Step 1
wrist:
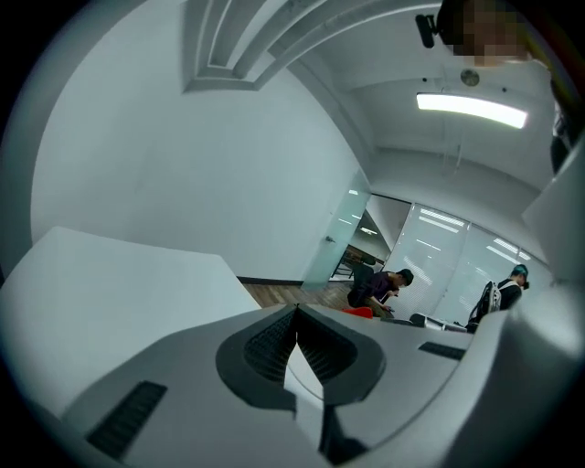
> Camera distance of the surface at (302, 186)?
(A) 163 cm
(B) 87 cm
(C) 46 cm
A
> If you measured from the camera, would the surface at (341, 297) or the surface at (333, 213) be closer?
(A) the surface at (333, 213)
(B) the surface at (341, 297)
A
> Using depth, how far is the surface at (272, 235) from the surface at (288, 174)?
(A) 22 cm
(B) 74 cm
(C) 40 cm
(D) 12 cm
B
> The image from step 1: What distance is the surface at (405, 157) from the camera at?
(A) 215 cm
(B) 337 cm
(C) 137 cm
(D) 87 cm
A
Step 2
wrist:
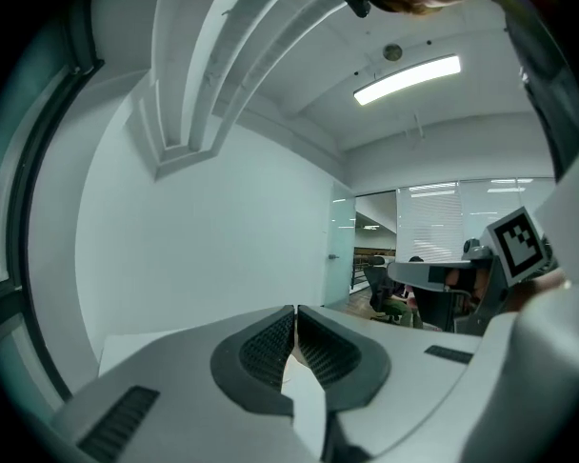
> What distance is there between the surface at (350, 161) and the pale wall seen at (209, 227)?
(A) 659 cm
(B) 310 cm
B
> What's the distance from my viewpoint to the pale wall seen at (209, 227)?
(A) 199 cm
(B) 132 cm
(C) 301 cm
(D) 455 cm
B
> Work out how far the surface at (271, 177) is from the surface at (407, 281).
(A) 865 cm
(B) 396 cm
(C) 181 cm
C
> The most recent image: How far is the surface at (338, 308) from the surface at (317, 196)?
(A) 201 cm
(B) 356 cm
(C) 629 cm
A
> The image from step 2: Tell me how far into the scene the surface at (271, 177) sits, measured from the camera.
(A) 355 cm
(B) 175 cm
B
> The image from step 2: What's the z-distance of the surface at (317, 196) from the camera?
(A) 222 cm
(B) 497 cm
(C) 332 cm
A
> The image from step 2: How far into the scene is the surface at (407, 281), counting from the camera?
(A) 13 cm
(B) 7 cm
A
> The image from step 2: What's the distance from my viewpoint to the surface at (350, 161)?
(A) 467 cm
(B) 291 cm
B
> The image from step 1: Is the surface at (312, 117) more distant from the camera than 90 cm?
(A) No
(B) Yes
B
